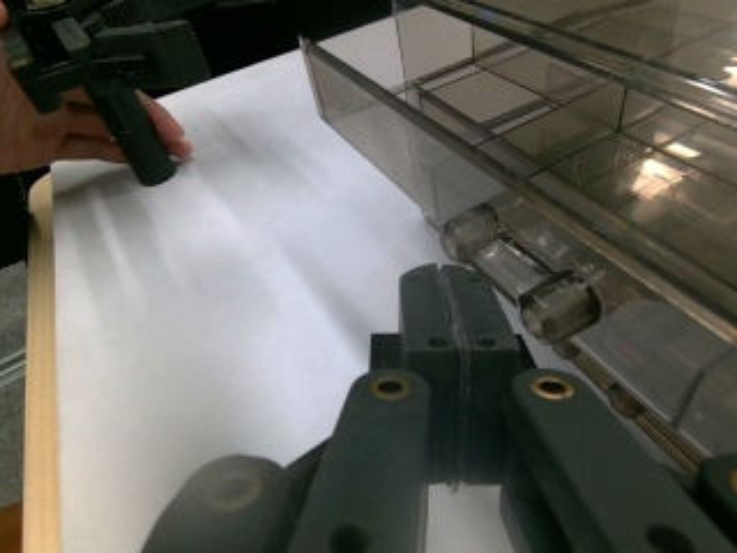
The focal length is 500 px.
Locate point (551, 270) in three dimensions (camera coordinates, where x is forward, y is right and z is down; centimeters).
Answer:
(8.3, 3.1, -0.1)

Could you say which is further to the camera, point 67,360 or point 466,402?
point 67,360

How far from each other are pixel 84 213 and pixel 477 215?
0.295m

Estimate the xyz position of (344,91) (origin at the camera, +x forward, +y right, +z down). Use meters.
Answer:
(0.154, -0.007, -0.057)

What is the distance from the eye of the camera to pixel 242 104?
380 mm

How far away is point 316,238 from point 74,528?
15.0 cm

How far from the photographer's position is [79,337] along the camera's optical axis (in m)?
0.237

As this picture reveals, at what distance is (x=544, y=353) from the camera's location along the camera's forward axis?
0.589 feet

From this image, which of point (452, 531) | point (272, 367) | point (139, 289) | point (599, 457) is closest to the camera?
point (599, 457)

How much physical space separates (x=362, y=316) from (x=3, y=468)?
116.3 cm

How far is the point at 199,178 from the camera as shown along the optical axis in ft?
1.040

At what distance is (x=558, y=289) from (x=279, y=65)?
1.312 ft

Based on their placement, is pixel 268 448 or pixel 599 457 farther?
pixel 268 448

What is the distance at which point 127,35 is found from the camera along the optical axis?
19.9cm

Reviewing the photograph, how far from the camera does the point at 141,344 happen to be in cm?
22.5

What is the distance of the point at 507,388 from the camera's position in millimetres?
67

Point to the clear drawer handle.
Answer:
(519, 282)

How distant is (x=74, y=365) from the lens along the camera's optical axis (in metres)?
0.225
